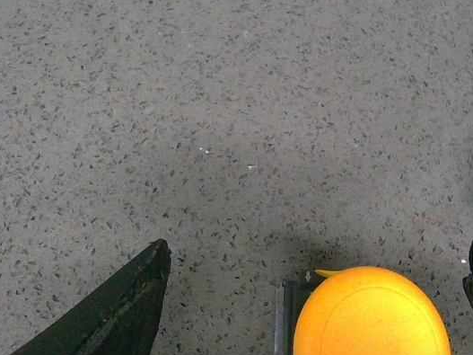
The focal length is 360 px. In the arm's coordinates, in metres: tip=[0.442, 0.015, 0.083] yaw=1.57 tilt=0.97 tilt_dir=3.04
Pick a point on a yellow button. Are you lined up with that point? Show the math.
Yellow button: at (368, 325)
Spot straight below the gripper: (278, 276)
Gap right in the image: about 0.009 m
Gap up in the image: about -0.021 m
Image right, in the arm's axes = (cos(yaw), sin(yaw)) = (cos(1.57), sin(1.57)) = (0.001, 1.000)
Image up, in the arm's axes = (-sin(yaw), cos(yaw)) = (-1.000, 0.001)
Move = gap right * image right + gap up * image up = 0.009 * (0.001, 1.000) + (-0.021) * (-1.000, 0.001) = (0.021, 0.009) m
Goal = tip + move = (0.442, 0.015) + (0.021, 0.009) = (0.463, 0.024) m
Length of the move = sqrt(0.021^2 + 0.009^2) = 0.023 m
Lined up (within 0.02 m)? 0.023 >= 0.02, so no
